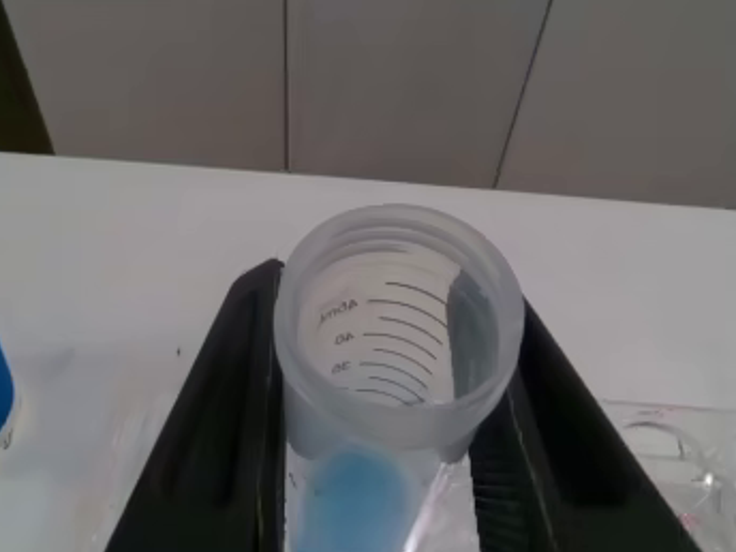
Give me the range from the camera to pixel (37, 366). Answer in a sentence.
Pixel (37, 366) sits about 29.5 cm away.
Range to pixel (576, 272)? Answer in a sentence.
I'd estimate 35.7 cm.
What's the z-distance of pixel (108, 424) from the camera? Tell me briefly.
28.1 cm or so.
Quick check: how far is pixel (135, 202) from pixel (73, 493)? Answer in a sentence.
It comes to 16.4 cm.
What depth would a depth sensor at the camera report for pixel (608, 531)? Tell me briefly.
Estimated at 7.6 cm.
Which of the two, pixel (135, 202) or pixel (71, 548), is further from the camera? Tell me briefly.
Probably pixel (135, 202).
What's the distance to pixel (73, 493) from the camera position? Tell me briefly.
Looks like 26.1 cm.
